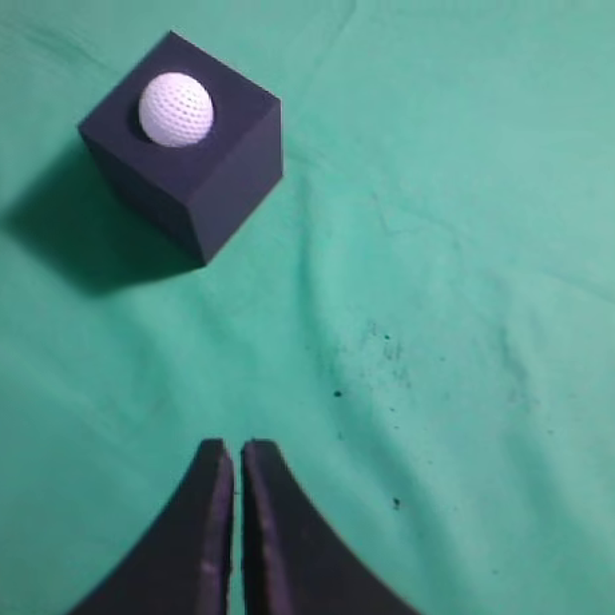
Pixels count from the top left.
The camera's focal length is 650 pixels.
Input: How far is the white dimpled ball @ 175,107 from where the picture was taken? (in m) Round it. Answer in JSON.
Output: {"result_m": 0.35}
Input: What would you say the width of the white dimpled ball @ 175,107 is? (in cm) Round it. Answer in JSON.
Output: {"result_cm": 4}
